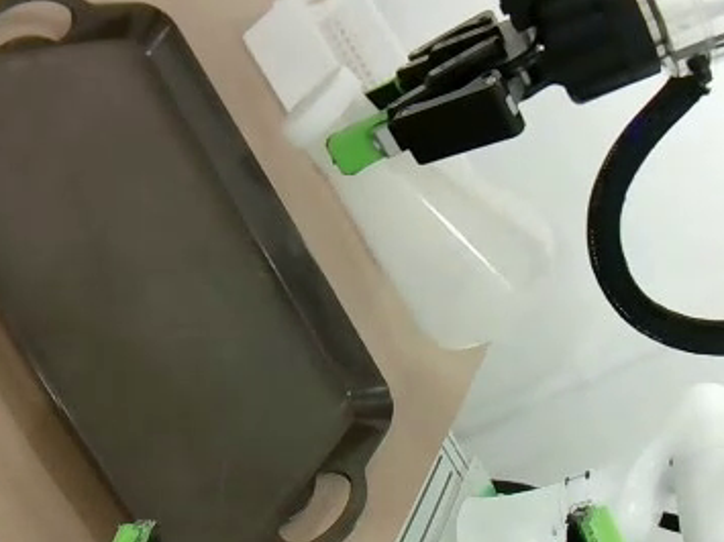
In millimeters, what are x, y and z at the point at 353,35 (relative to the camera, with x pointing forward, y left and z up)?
(849, 9, 280)

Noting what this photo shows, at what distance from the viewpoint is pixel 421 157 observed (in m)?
0.36

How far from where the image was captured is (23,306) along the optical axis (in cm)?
37.0

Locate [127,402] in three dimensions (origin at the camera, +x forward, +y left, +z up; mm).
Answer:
(403, 134, -74)

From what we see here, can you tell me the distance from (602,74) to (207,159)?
1.050ft

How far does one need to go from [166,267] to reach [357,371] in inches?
7.49

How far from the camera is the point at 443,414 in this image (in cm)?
72.6

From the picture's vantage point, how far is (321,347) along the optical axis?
59.0cm

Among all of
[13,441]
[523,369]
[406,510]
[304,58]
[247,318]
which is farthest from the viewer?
[523,369]

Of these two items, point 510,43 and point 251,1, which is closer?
point 510,43

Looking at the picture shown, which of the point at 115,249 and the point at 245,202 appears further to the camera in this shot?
the point at 245,202

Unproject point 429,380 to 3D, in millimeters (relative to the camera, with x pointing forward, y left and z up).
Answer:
(728, -67, -108)

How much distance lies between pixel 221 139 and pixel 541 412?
1278mm

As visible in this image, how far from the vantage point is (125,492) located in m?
0.37

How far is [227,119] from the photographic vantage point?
564mm

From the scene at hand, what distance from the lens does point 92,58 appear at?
501 mm

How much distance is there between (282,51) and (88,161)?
284 millimetres

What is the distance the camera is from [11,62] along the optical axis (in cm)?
43.2

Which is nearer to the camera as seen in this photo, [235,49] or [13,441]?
[13,441]

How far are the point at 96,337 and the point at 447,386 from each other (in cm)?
43.6

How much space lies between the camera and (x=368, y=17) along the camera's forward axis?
0.83 meters

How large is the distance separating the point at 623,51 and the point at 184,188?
1.064 feet

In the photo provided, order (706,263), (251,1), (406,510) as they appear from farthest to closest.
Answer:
(706,263), (251,1), (406,510)
